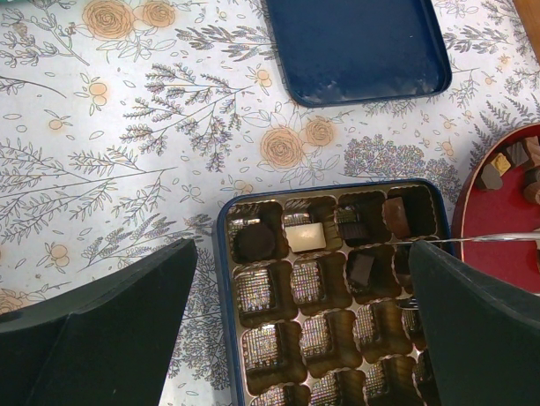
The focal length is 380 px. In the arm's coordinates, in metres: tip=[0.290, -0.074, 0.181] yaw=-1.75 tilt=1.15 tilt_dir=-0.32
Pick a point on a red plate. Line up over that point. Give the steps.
Red plate: at (491, 212)
Spot straight below the gripper: (250, 268)
Offset right in the picture ≈ 0.255 m
Offset up in the picture ≈ 0.068 m
Picture right, in the arm's axes = (cos(yaw), sin(yaw)) = (cos(-1.75), sin(-1.75)) = (-0.178, -0.984)
Picture up, in the arm's axes = (-sin(yaw), cos(yaw)) = (0.984, -0.178)
Move = offset right * picture right + offset up * picture up = 0.255 * (-0.178, -0.984) + 0.068 * (0.984, -0.178) = (0.022, -0.263) m
New position = tip + move = (0.290, -0.074) + (0.022, -0.263) = (0.312, -0.337) m
Distance to move = sqrt(0.022^2 + (-0.263)^2) = 0.264 m
Lined up before moving (within 0.02 m)? 0.264 >= 0.02, so no
